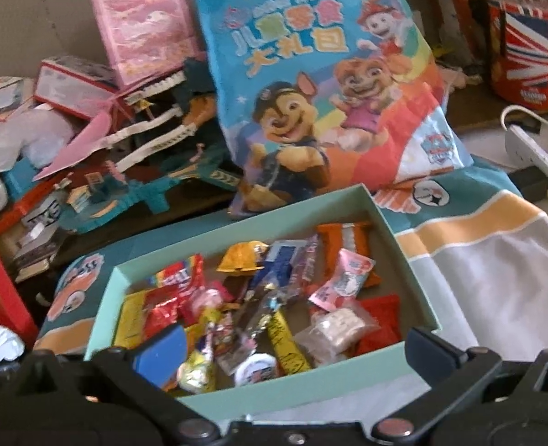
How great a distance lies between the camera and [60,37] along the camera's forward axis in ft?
2.54

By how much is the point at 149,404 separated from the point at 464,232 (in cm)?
41.5

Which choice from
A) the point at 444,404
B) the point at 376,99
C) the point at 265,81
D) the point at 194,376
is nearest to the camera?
the point at 444,404

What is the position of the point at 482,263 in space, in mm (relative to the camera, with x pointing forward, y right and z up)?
(331, 235, -43)

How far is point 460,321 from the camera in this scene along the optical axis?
0.955 feet

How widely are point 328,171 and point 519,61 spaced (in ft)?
1.56

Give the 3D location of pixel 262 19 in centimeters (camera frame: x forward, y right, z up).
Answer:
(57.1, -2.8, 39.1)

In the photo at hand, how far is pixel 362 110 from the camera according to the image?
0.47 m

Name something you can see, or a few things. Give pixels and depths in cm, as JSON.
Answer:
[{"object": "red packet", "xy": [383, 315], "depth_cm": 31.2}]

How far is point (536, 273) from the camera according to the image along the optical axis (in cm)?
28.8

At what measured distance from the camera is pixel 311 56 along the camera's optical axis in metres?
0.55

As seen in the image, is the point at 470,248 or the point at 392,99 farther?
the point at 392,99

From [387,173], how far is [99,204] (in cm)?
58.3

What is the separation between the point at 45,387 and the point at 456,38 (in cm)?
100.9

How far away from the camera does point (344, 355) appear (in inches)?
11.36

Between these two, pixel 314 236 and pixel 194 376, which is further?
pixel 314 236

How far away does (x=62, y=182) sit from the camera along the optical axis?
736mm

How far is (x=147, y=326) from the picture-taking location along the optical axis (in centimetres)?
37.3
